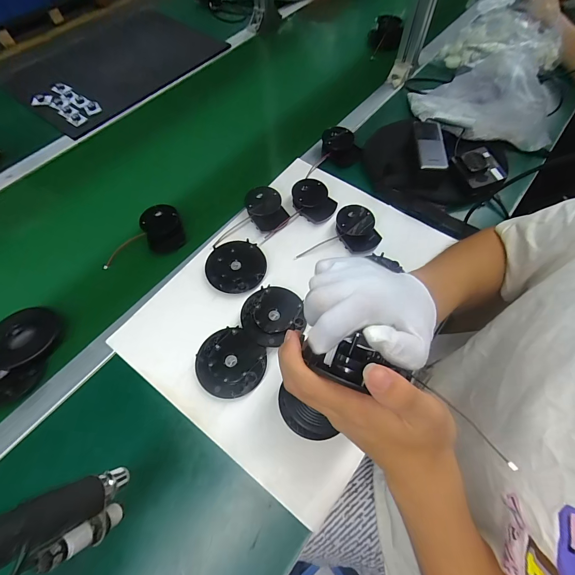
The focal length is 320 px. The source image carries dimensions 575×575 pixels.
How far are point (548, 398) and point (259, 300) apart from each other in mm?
340

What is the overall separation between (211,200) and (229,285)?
2.098 feet

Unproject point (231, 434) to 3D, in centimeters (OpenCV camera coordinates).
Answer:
(-7.1, 18.8, 40.6)

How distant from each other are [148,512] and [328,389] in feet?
1.055

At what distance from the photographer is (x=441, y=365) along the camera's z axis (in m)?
0.419

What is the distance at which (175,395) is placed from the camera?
0.427 meters

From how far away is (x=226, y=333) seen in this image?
447 millimetres

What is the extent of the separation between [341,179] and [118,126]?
1.800 feet

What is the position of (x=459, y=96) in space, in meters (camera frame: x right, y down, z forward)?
(0.336, -0.373, 0.618)

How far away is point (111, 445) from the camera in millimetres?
417

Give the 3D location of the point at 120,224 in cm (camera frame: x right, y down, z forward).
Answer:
(-49.0, -18.6, 93.0)

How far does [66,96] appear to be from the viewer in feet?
2.421

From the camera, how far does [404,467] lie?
0.232m

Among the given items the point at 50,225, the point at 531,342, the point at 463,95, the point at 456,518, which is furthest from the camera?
the point at 50,225

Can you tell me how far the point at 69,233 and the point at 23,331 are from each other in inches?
19.79

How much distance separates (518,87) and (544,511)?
2.180ft

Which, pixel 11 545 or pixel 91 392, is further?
pixel 91 392

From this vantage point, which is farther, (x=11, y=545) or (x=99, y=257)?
(x=99, y=257)

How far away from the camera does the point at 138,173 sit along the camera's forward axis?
34.30 inches

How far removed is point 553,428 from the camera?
0.237 metres

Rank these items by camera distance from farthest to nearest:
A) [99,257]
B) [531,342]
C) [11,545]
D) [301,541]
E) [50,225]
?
1. [99,257]
2. [50,225]
3. [301,541]
4. [531,342]
5. [11,545]

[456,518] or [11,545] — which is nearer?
[11,545]

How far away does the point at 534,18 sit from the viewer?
836mm
